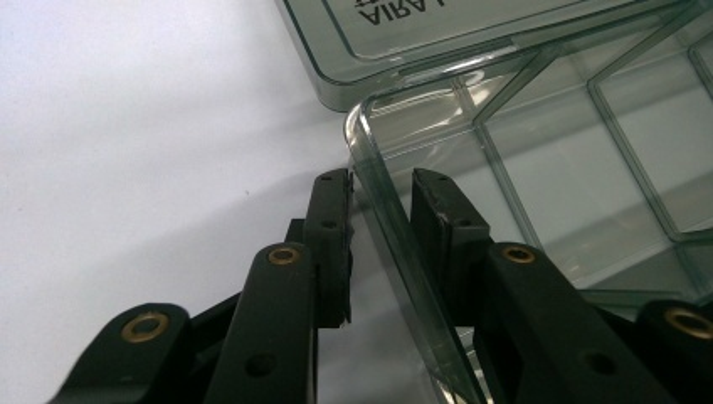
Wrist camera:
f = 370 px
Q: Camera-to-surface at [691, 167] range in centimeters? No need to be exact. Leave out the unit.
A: 13
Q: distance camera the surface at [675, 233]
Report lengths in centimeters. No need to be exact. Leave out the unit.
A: 12
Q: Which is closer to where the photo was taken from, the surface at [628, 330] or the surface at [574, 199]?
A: surface at [628, 330]
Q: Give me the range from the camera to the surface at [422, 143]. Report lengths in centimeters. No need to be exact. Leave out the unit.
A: 12
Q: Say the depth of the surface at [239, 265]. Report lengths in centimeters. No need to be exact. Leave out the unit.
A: 10
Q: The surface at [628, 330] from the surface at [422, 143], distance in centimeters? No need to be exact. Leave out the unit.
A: 7
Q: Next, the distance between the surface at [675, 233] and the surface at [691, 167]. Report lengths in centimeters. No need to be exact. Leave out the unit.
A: 3
